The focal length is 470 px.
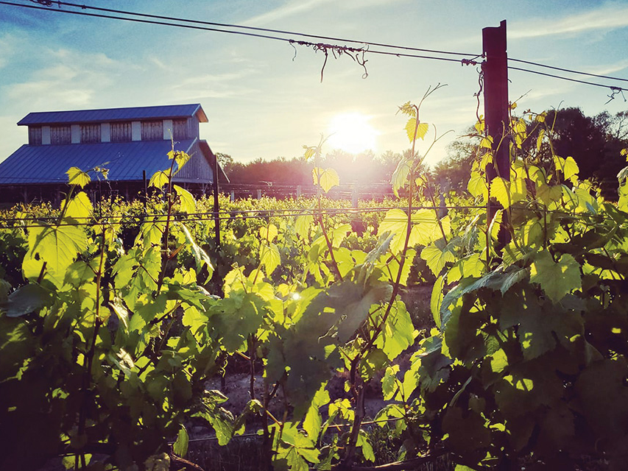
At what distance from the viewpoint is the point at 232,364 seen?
4932 mm

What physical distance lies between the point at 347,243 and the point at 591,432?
7243 mm

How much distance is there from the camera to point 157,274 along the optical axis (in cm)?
176

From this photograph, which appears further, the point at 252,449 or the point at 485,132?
the point at 252,449

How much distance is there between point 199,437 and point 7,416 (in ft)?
7.82

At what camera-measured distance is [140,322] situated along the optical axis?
5.46 ft

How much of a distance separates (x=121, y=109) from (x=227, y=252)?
3489 centimetres

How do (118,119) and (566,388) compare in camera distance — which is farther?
(118,119)

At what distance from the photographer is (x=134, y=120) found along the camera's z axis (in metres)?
36.2

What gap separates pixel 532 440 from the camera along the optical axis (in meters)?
1.60

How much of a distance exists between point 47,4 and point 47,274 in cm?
354

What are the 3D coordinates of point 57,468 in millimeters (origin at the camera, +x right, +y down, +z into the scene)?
(-1710, 1556, 3146)

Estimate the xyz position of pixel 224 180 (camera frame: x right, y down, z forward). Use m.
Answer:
(-7.99, -4.92, 42.01)

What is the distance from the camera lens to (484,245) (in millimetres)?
1908

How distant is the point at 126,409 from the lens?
1.56 meters

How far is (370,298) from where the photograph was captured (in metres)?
1.44

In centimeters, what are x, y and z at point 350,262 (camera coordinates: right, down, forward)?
(13, 9, 164)

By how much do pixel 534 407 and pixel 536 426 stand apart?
164mm

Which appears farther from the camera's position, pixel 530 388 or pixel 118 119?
pixel 118 119

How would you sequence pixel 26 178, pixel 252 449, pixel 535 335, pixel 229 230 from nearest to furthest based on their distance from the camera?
pixel 535 335 < pixel 252 449 < pixel 229 230 < pixel 26 178

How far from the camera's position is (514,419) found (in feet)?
4.81

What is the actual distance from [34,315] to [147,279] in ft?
1.20

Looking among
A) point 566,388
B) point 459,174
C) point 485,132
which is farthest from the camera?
point 459,174
